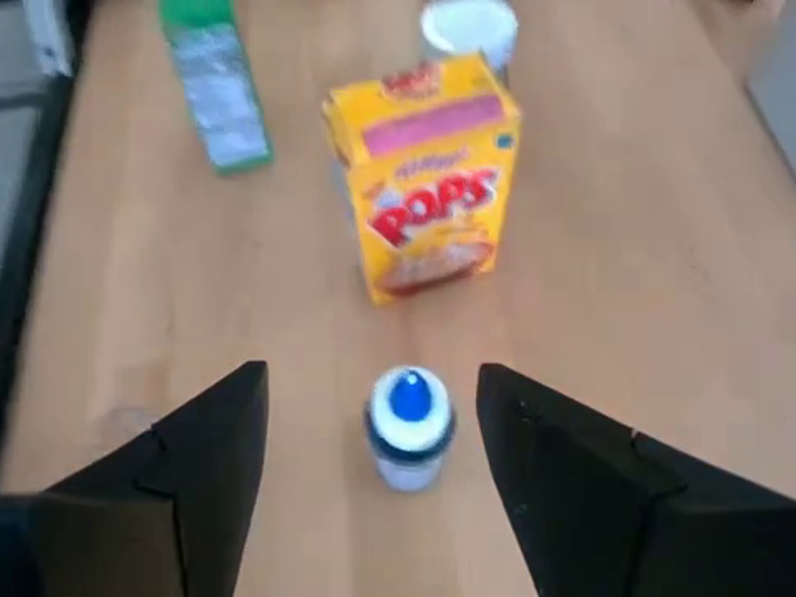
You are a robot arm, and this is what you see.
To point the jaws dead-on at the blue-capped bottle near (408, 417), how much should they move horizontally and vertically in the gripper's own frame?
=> The gripper should go 17 millimeters to the right and 47 millimeters down.
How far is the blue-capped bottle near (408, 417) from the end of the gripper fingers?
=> Estimated at 79 millimeters.
